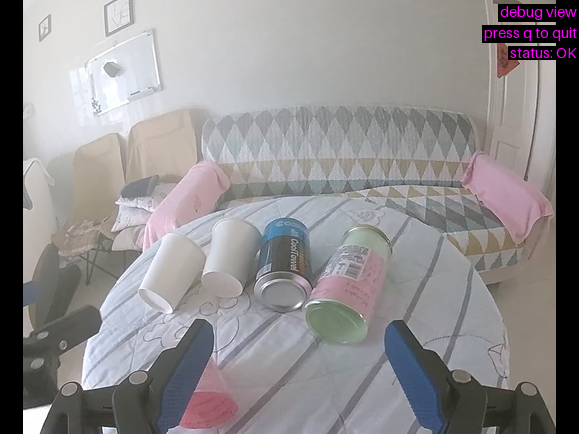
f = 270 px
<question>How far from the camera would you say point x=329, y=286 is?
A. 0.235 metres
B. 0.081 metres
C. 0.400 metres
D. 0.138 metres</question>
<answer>A</answer>
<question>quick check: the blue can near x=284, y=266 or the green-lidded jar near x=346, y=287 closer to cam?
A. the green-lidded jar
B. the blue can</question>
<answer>A</answer>
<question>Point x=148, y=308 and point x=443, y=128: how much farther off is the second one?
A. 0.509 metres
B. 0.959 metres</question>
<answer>B</answer>
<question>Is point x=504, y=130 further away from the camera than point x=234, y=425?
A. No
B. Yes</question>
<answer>B</answer>
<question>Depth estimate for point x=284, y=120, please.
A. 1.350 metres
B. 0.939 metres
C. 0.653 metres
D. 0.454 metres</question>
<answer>A</answer>
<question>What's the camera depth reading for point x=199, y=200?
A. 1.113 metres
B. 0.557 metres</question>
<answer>A</answer>
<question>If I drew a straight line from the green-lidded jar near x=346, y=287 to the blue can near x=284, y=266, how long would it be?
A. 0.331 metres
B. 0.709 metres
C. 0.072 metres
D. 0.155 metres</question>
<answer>C</answer>
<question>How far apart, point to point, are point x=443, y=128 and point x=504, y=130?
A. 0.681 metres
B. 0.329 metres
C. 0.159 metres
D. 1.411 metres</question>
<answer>D</answer>
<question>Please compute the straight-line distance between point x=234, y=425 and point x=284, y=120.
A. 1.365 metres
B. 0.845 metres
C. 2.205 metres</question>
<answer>A</answer>
